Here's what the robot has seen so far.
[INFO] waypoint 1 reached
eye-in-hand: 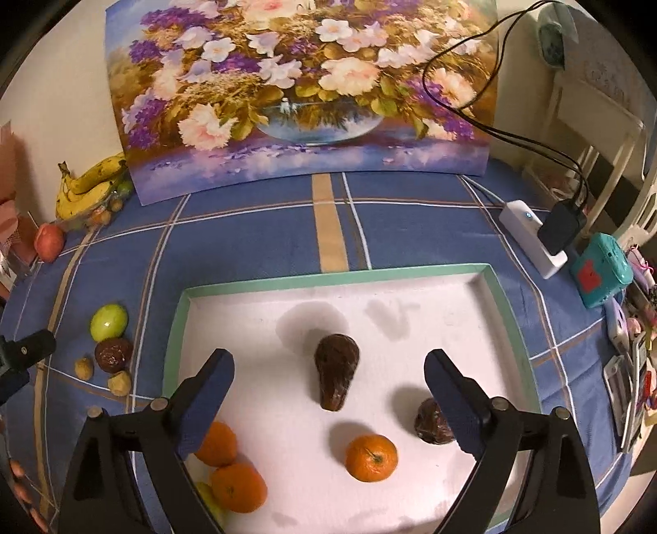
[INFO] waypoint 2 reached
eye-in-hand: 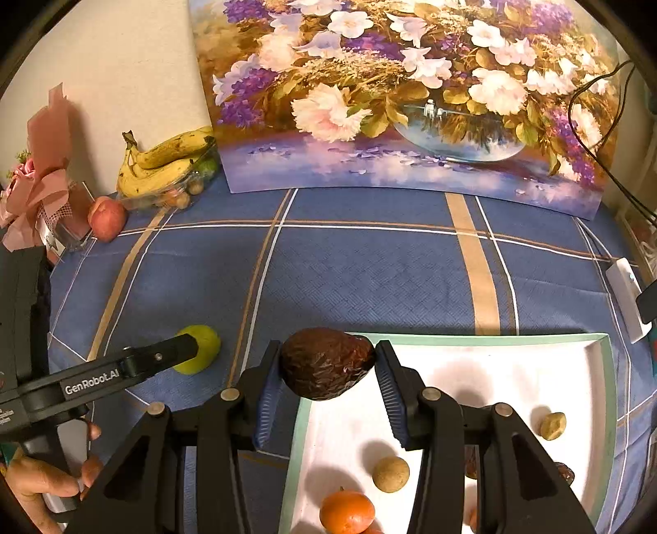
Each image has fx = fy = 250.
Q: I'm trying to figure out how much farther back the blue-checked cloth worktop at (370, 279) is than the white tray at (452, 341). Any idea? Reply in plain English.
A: My estimate is 2.3 inches.
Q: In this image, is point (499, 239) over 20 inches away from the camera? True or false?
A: False.
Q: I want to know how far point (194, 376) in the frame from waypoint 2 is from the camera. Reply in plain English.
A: Maybe 7.6 inches.
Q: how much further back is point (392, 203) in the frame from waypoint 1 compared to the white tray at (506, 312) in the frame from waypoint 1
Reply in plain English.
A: Looks like 4.4 inches.
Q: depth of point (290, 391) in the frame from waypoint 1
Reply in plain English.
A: It's roughly 7.1 inches from the lens.
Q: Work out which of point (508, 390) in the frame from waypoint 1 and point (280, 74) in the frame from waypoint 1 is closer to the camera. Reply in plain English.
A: Point (508, 390) in the frame from waypoint 1 is closer to the camera.
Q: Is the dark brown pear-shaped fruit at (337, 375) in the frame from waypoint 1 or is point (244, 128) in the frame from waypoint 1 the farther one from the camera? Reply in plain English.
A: Point (244, 128) in the frame from waypoint 1 sits farther back.
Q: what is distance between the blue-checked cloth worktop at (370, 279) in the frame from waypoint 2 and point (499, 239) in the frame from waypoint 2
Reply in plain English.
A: Roughly 6.2 inches.
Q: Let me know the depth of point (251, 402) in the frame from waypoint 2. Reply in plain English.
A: Maybe 2.8 inches.
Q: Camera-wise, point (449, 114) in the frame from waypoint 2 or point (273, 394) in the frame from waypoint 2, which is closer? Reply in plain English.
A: That would be point (273, 394) in the frame from waypoint 2.
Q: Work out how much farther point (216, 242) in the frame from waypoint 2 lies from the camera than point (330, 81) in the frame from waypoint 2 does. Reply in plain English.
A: 2.7 inches.
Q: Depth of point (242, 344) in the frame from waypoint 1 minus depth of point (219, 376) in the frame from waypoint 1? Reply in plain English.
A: It's 4.5 inches deeper.
